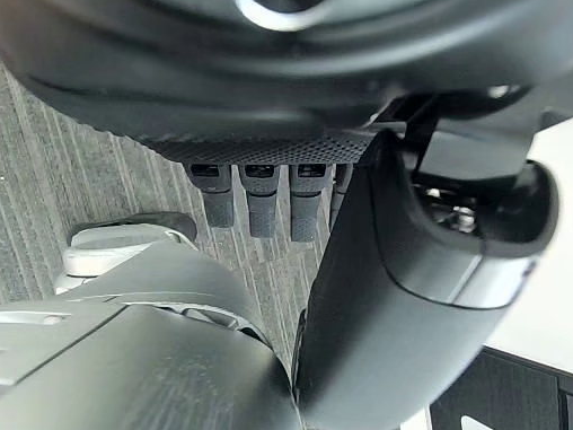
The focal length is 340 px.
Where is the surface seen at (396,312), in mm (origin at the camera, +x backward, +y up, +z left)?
(-59, -17, -19)

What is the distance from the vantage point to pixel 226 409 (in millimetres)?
78

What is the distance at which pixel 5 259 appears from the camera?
50.6 centimetres

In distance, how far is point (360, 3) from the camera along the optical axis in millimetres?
46

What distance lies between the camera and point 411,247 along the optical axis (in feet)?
0.18

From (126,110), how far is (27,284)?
1.964 ft

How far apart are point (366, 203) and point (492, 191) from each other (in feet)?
0.07

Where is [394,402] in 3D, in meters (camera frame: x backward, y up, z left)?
(-0.074, -0.041, -0.024)

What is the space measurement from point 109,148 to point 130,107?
0.55 metres

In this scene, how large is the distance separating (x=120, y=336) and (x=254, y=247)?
0.57 meters

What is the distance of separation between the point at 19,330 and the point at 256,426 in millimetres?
65

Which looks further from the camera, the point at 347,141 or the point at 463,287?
the point at 347,141

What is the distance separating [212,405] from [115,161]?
0.55m

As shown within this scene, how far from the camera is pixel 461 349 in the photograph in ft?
0.20

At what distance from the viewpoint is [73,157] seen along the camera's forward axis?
0.53 m

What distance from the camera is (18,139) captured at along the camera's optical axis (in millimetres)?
502

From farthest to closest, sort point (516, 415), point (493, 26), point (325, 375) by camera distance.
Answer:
point (516, 415), point (325, 375), point (493, 26)

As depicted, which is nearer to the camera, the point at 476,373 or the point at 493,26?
the point at 493,26

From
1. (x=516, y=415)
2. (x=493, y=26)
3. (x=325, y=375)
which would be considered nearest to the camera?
(x=493, y=26)

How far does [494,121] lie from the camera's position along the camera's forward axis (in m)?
0.06

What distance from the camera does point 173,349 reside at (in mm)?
86

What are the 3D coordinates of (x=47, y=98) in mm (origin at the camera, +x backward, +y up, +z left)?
(-63, 21, 43)

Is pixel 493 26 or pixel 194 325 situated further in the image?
pixel 194 325
